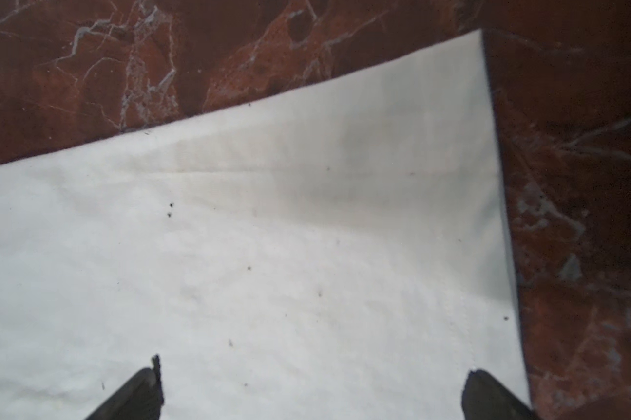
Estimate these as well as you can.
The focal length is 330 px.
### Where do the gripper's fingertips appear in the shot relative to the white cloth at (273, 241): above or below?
Below

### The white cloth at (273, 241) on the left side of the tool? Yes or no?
Yes

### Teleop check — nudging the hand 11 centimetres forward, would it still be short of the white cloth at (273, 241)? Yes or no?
No

